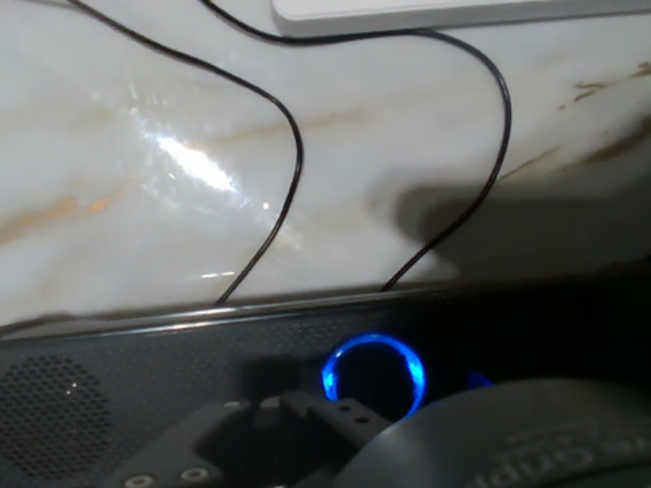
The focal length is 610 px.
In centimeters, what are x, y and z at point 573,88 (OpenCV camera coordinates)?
(10.5, -6.6, 26.9)

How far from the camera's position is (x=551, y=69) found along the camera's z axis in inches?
10.53

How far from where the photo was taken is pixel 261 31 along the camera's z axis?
26.0 centimetres

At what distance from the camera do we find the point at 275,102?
262 millimetres

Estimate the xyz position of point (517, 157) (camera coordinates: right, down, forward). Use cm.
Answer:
(8.2, -3.7, 27.0)

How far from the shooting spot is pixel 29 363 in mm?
201

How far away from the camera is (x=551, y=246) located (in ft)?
0.90

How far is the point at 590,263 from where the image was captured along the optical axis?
0.28 metres

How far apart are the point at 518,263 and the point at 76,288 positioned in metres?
0.20

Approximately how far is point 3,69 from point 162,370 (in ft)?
0.50

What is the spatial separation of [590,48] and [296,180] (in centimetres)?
13.6

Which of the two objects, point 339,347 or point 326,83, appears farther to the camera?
point 326,83

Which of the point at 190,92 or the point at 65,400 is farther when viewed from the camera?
the point at 190,92

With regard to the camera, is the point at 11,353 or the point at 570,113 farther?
the point at 570,113

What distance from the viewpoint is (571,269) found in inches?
10.85

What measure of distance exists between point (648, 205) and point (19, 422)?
10.42 inches

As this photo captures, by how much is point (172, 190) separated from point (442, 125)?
12.0cm

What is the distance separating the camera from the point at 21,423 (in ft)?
0.66

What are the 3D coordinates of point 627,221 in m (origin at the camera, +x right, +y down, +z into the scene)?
(0.131, -0.010, 0.275)

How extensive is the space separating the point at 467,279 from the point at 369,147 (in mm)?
72

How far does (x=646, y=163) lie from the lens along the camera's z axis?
27.3cm
